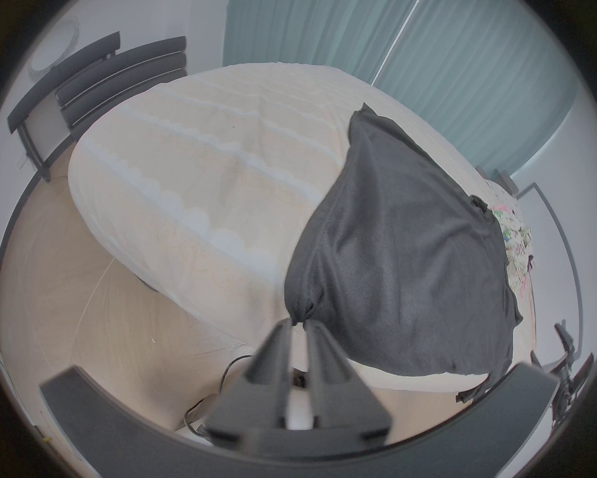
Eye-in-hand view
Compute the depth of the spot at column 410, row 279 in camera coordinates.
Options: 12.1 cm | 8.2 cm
12.1 cm

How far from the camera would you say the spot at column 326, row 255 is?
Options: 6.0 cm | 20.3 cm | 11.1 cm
11.1 cm

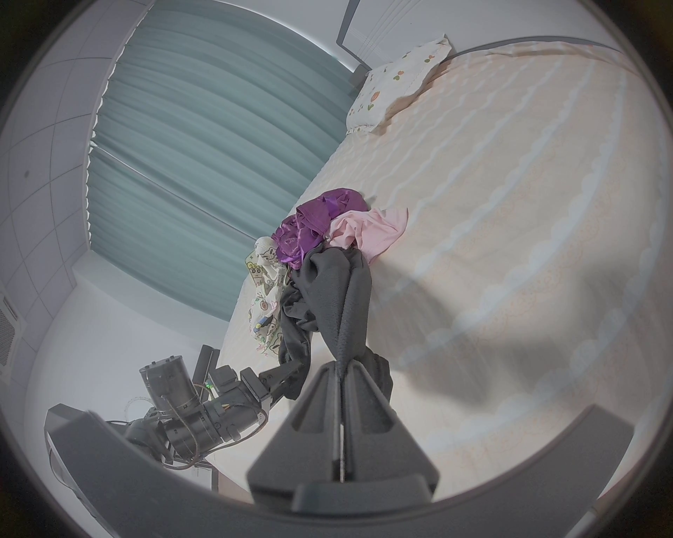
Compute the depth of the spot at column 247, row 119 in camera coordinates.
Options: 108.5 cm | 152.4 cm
108.5 cm

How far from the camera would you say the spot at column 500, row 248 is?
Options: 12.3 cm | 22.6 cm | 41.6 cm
12.3 cm

